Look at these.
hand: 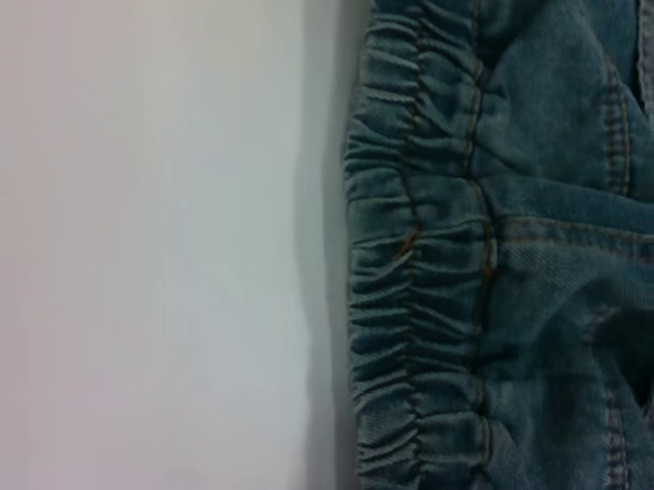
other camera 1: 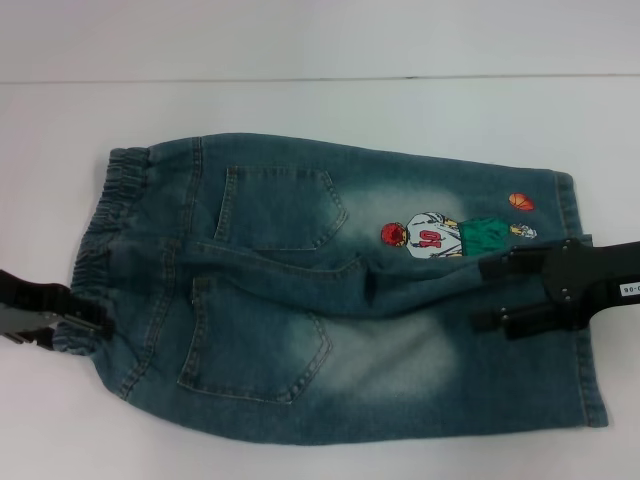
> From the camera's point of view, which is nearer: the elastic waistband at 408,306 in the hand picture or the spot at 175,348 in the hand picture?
the spot at 175,348 in the hand picture
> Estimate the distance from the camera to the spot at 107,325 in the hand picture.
177 mm
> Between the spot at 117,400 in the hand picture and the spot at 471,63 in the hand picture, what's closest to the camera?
the spot at 117,400 in the hand picture
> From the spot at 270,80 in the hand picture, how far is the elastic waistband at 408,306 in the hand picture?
89 mm
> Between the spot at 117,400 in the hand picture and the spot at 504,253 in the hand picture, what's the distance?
136 mm
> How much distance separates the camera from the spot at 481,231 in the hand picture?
219 mm
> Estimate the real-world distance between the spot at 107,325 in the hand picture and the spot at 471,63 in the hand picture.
150 mm
